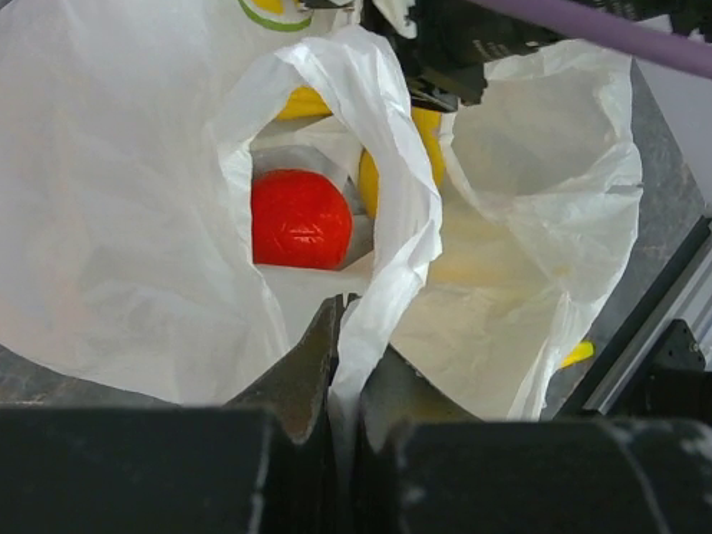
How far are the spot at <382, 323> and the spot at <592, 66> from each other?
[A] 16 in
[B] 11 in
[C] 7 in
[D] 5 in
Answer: B
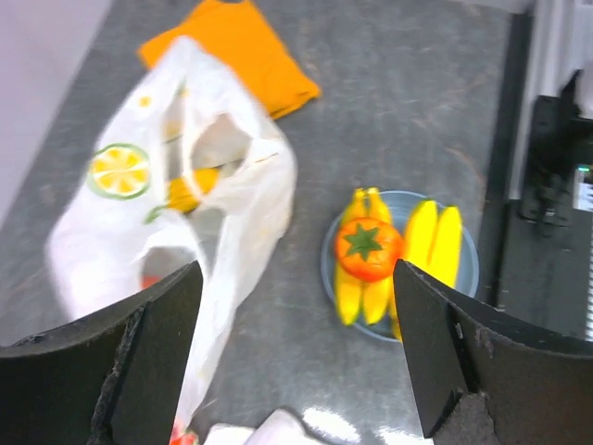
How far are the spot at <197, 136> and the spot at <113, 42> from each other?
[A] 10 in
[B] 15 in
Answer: B
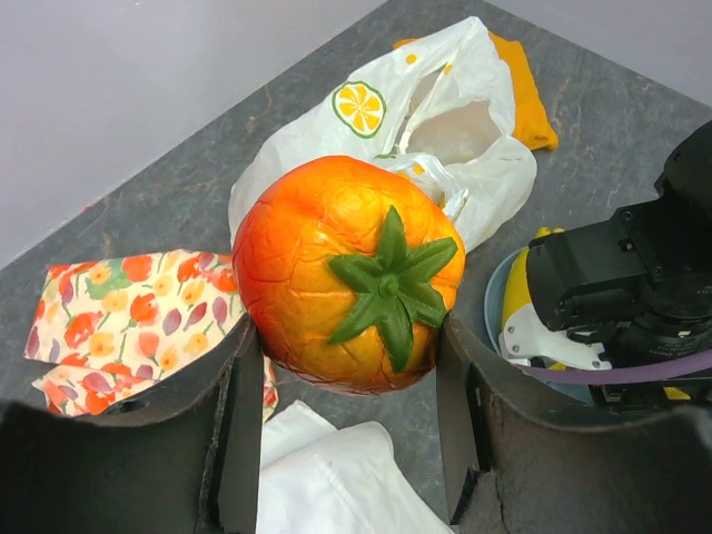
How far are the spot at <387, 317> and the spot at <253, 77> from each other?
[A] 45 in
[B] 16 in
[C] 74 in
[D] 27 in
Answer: D
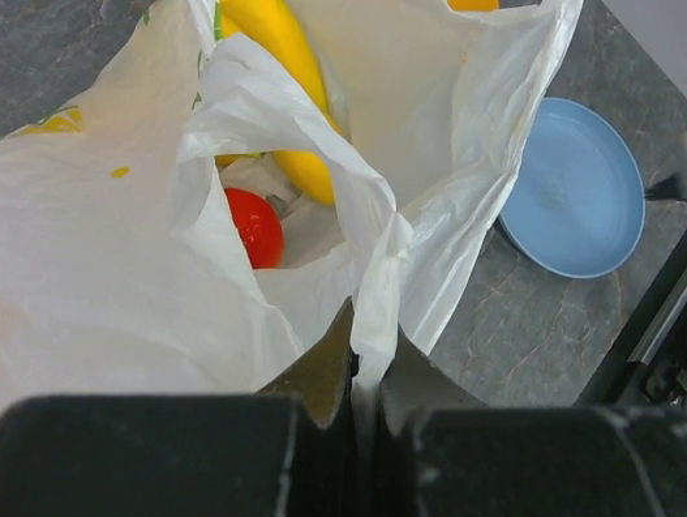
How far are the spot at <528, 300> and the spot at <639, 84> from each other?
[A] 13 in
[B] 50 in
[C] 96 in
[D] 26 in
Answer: A
